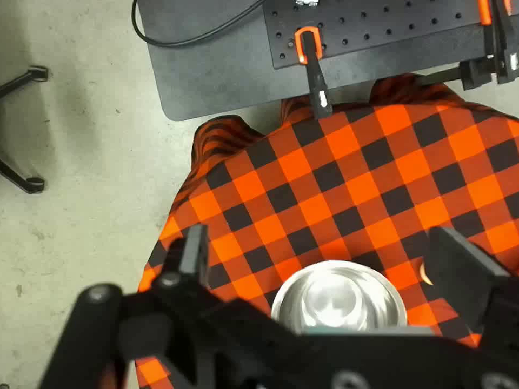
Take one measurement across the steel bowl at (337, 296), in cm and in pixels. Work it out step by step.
True size ≈ 18.3 cm
Edges: (274, 298), (398, 293)
Size in the image = sqrt((398 - 274)^2 + (298 - 293)^2) = 124 px
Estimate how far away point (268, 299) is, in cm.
69.9
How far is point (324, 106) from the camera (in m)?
0.467
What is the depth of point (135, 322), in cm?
10.9
